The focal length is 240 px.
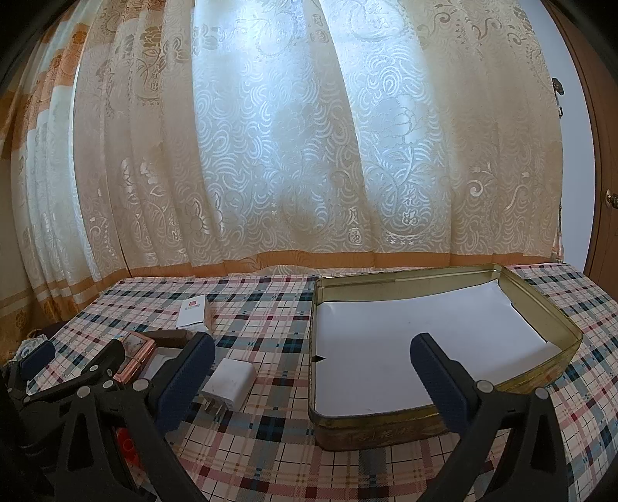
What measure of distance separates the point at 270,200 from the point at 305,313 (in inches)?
8.57

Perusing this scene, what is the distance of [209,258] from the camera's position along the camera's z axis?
445 millimetres

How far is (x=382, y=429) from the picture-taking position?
12.3 cm

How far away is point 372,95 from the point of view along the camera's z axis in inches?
11.47

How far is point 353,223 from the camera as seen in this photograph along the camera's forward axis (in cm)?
39.0

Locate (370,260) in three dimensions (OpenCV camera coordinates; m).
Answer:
(0.107, -0.010, 0.420)

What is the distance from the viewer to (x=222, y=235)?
0.418 meters

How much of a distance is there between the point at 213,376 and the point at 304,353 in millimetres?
102

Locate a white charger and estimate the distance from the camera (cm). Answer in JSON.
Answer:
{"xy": [230, 382], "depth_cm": 19.0}

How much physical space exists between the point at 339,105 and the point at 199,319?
364 mm

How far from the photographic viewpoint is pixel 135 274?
1.632 ft

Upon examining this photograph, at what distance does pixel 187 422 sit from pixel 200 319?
0.466 ft

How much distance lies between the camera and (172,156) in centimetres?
35.1

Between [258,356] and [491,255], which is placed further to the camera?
[491,255]

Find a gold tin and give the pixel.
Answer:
(549, 328)

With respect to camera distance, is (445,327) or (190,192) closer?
(445,327)

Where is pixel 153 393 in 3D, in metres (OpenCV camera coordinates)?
(-0.050, 0.041, 0.055)

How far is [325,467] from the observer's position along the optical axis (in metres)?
0.127

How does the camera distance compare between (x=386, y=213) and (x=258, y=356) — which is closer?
(x=258, y=356)
